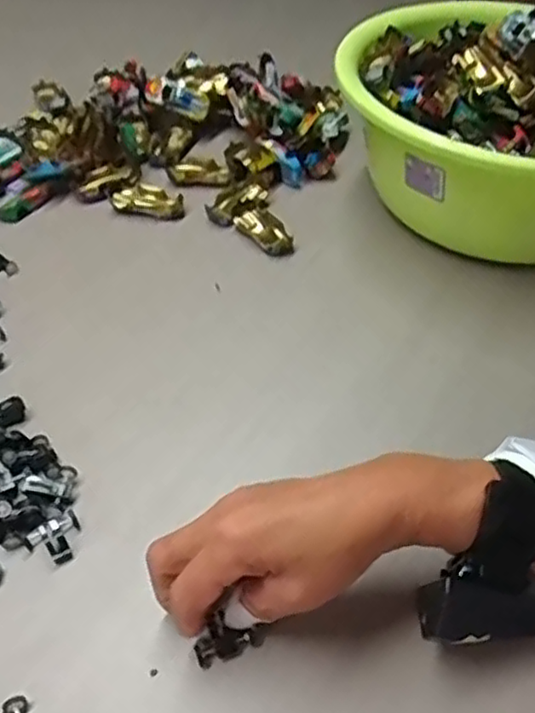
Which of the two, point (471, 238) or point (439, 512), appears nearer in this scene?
point (439, 512)

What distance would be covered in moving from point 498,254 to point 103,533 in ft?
1.29

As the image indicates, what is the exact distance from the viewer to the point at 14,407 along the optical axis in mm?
470

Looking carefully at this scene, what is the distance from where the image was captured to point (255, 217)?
63.6 centimetres

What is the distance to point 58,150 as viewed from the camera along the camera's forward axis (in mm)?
704

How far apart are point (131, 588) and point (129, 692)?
5.7cm

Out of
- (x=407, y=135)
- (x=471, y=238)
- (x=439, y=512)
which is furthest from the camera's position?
(x=471, y=238)

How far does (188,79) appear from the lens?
2.480 ft

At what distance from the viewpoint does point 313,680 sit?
1.096ft

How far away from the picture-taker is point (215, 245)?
62.3 centimetres

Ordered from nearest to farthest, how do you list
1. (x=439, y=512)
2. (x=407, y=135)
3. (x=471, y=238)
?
(x=439, y=512) < (x=407, y=135) < (x=471, y=238)

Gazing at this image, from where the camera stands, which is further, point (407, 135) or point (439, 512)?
point (407, 135)

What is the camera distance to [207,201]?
0.68m

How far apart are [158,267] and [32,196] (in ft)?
0.44

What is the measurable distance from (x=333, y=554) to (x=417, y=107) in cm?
42.5

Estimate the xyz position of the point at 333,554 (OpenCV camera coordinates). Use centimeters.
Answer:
(3.1, 9.3, 30.3)

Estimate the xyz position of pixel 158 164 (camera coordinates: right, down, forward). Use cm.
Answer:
(-9.7, -17.6, 71.2)

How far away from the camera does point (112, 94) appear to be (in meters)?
0.76

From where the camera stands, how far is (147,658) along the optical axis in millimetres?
346

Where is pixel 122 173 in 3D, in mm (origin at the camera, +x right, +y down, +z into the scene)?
(-128, -162, 692)

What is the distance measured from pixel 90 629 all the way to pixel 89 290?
0.32m

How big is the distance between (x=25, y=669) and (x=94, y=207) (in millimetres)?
417
